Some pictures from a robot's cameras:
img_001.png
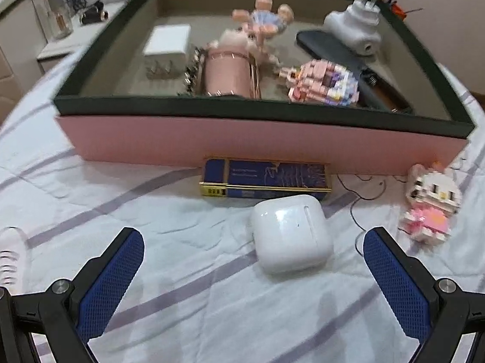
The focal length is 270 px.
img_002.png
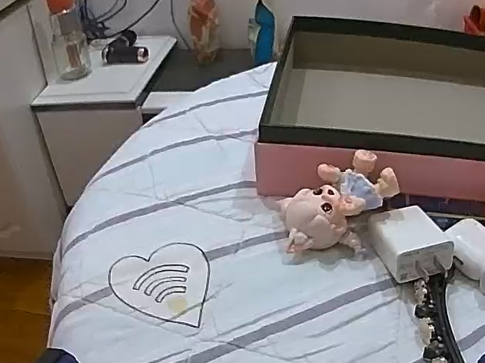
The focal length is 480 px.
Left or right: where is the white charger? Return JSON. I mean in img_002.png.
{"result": "right"}
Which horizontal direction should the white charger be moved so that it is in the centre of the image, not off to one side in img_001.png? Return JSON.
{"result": "right"}
